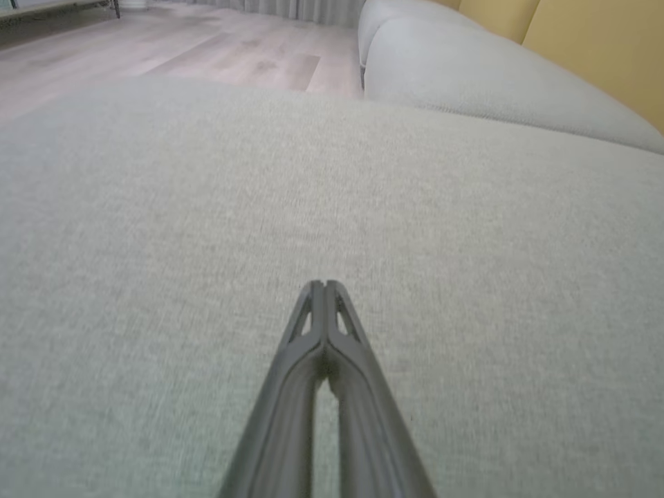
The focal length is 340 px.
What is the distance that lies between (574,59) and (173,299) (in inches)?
53.77

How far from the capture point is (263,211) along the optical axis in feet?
0.701

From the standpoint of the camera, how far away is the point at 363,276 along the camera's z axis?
0.612ft

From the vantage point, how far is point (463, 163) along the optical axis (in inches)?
11.53

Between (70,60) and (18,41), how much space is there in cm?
48.1

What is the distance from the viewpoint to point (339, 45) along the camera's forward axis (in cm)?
251.5

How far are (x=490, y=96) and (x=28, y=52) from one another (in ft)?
6.841

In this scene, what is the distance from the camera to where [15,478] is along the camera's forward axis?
0.348 feet

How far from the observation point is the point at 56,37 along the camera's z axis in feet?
5.910

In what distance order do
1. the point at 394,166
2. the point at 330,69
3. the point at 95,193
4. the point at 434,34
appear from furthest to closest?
the point at 330,69
the point at 434,34
the point at 394,166
the point at 95,193

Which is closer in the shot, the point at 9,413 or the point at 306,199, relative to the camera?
the point at 9,413

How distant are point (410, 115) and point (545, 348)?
289mm

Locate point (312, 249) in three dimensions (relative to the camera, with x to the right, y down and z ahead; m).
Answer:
(-0.012, 0.000, 0.196)

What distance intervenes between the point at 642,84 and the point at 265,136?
0.975m

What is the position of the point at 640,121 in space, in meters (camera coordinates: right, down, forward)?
(0.619, -0.257, 0.677)

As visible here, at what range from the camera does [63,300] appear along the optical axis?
154 millimetres

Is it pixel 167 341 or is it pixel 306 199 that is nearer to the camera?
pixel 167 341

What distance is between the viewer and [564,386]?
159 mm

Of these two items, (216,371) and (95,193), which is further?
(95,193)

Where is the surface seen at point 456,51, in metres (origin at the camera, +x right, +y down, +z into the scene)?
(0.301, -0.477, 0.831)

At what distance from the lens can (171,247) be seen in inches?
7.25

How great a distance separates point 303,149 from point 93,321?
0.630 feet

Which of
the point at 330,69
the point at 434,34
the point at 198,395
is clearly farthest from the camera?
the point at 330,69
